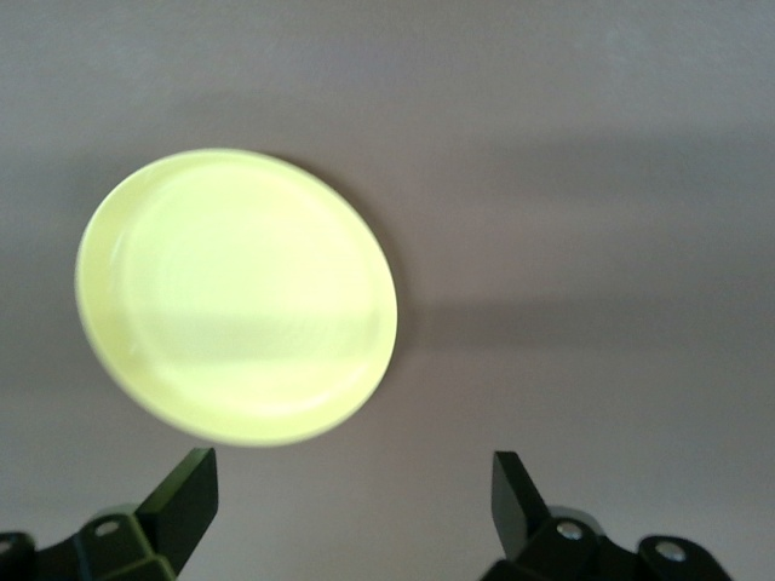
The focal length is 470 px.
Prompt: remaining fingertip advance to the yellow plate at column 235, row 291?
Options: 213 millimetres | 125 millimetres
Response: 125 millimetres

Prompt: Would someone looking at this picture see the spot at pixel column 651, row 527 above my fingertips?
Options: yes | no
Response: no

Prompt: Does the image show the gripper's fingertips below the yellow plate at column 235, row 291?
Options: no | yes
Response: yes

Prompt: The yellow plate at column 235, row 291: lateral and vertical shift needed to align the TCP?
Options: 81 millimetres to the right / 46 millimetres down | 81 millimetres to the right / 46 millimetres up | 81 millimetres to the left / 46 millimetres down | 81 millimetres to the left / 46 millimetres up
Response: 81 millimetres to the left / 46 millimetres up

